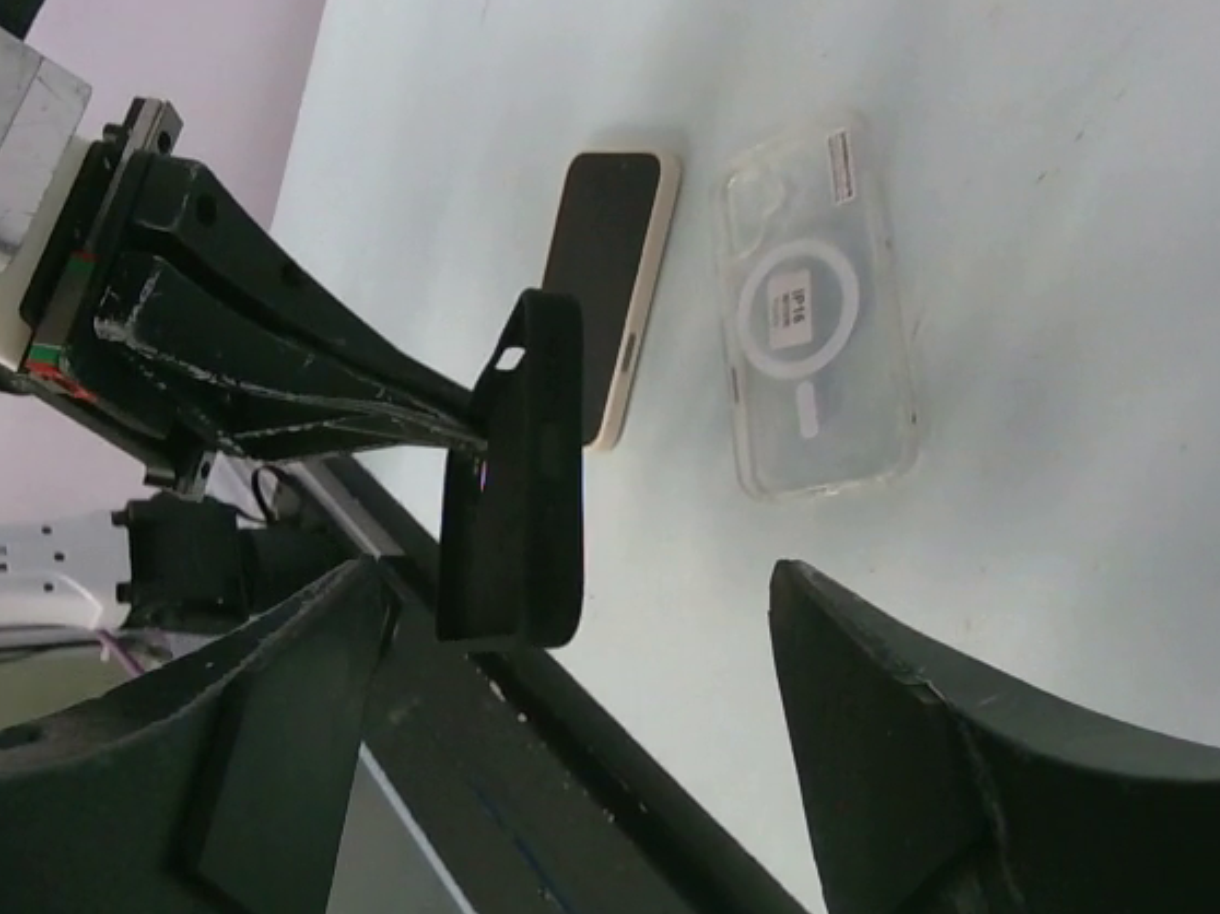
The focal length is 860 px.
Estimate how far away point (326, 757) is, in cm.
11.6
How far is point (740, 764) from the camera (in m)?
0.36
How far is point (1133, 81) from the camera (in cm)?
26.8
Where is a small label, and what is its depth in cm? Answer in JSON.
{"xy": [788, 291], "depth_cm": 34.9}
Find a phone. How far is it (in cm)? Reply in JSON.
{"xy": [619, 193], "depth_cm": 41.9}
